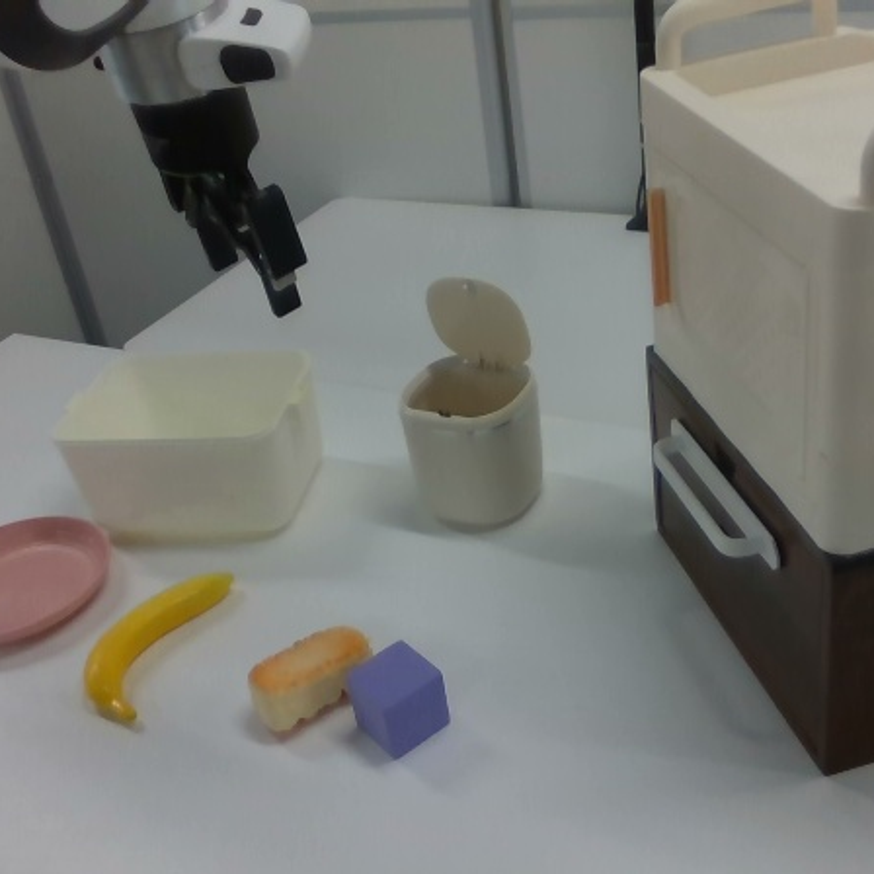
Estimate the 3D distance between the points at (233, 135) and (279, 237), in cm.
7.1
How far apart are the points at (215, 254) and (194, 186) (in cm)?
8.5
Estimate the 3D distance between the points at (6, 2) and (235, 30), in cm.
14.9
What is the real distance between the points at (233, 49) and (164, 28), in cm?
4.1
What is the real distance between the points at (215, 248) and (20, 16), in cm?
29.4
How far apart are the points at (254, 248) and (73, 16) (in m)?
0.21
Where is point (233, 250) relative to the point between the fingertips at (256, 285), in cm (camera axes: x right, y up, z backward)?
-2.3, 3.1, -2.4
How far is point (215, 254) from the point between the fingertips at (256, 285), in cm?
4.6
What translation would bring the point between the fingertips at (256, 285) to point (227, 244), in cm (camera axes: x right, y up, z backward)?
-2.6, 3.4, -1.9
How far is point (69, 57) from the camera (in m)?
0.65
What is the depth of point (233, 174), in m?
0.79
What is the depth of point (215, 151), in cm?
77.5
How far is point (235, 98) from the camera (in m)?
0.77
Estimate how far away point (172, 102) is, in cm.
75.6
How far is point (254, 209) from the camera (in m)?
0.78
